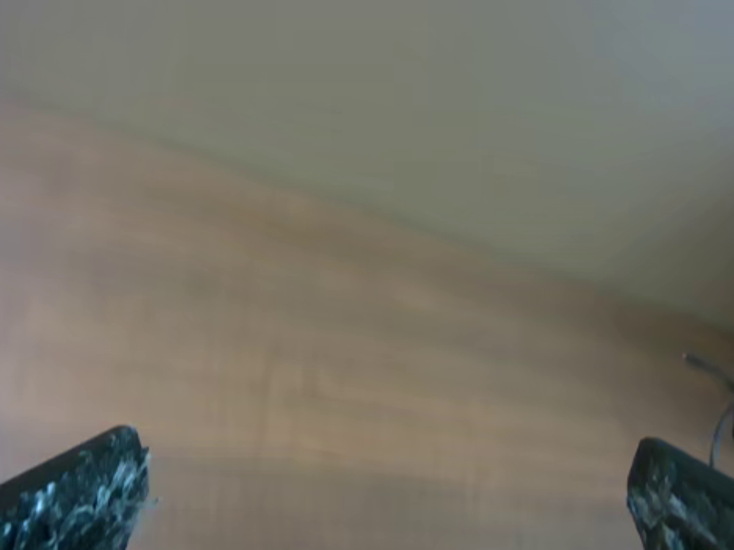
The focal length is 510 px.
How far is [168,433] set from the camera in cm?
30.7

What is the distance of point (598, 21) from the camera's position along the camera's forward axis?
56.5 cm

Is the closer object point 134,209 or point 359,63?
point 134,209

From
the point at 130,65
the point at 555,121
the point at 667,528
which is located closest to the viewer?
the point at 667,528

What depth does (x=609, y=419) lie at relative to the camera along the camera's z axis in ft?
1.648

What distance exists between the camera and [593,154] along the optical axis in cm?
66.4

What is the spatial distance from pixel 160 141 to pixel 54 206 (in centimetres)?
17.6

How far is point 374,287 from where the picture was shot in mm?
535

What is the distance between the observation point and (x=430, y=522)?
12.74 inches

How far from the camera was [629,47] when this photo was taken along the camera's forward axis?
0.587 meters

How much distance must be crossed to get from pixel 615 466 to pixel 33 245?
0.515 m

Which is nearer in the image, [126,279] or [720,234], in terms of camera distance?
[126,279]

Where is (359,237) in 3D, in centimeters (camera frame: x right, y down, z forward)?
(-0.7, -4.5, 61.4)

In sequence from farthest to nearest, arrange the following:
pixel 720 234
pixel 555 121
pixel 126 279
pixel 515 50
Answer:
1. pixel 720 234
2. pixel 555 121
3. pixel 515 50
4. pixel 126 279

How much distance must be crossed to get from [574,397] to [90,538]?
1.661 ft

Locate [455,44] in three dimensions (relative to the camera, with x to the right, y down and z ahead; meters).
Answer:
(0.099, -0.257, 0.562)

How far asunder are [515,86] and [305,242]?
31.0 centimetres

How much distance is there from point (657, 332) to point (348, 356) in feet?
1.843

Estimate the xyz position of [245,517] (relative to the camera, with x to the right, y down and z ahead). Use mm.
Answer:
(-67, 134, 282)

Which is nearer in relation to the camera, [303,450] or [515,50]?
[303,450]

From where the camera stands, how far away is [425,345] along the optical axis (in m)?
0.484

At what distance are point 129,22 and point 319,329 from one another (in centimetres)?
36.2

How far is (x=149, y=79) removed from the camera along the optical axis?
0.548 m
